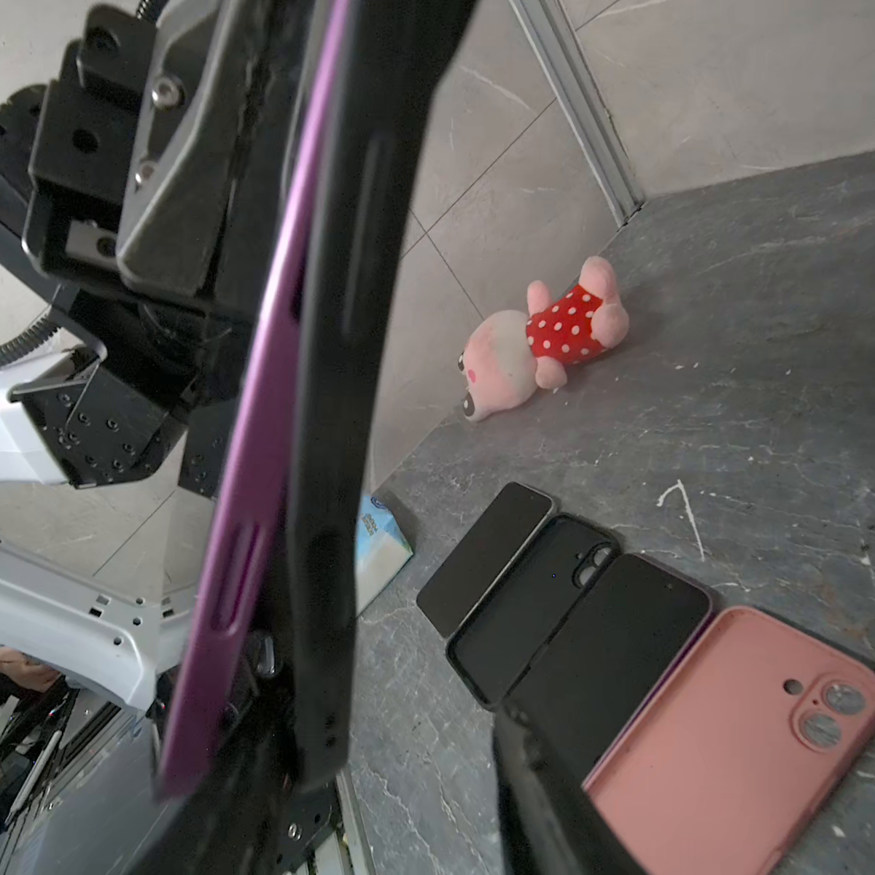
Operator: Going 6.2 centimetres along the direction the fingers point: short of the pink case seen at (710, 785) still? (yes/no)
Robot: Yes
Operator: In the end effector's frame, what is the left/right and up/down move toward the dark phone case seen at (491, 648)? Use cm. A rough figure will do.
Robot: 7 centimetres right / 21 centimetres down
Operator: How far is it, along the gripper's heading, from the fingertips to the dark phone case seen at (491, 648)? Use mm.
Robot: 207 millimetres
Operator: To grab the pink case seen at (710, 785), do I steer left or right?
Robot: Right
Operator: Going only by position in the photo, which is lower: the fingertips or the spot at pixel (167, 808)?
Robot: The spot at pixel (167, 808)
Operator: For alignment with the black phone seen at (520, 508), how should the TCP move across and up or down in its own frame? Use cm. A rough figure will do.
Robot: 12 centimetres right / 17 centimetres down
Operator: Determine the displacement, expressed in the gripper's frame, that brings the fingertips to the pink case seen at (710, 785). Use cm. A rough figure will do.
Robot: 16 centimetres right / 16 centimetres down / 8 centimetres forward
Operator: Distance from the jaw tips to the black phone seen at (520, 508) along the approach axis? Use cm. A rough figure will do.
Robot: 31 centimetres
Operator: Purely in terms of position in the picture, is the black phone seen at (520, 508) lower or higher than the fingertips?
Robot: Higher
